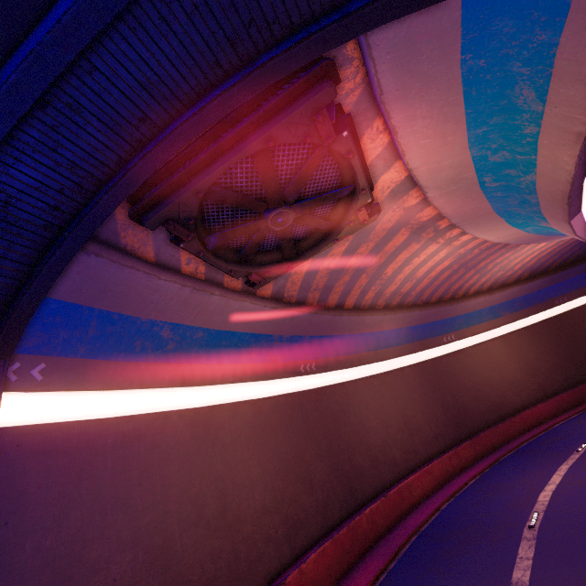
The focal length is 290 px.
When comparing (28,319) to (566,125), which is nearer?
(566,125)

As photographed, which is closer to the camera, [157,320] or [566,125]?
[566,125]

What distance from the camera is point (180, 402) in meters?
11.7

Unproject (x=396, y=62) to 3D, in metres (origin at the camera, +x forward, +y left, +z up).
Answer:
(5.95, -2.09, 4.68)

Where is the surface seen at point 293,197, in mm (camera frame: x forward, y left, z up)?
(8727, -14, 2850)

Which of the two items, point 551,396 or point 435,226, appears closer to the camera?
point 435,226

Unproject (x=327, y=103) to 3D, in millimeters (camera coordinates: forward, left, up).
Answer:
(6227, -730, 4038)

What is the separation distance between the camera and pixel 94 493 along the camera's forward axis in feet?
25.7

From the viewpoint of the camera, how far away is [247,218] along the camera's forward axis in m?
9.12

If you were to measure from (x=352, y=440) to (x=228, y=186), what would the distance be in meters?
15.8

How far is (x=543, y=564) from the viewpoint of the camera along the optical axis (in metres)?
8.31

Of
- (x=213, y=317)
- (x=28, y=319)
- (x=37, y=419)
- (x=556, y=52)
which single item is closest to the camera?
(x=556, y=52)

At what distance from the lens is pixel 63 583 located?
6523 millimetres

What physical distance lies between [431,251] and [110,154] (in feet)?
52.8

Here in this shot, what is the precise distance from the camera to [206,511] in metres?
9.95

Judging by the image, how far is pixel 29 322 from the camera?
7543 millimetres

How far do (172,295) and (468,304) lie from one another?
2612 centimetres

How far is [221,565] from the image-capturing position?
30.9 feet

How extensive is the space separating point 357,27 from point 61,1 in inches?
184

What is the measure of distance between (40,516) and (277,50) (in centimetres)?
1113

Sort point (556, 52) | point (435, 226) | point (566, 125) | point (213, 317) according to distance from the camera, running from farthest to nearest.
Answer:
point (435, 226)
point (213, 317)
point (566, 125)
point (556, 52)

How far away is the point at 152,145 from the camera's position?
6.24 metres

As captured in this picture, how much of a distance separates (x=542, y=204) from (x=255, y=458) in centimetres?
1457
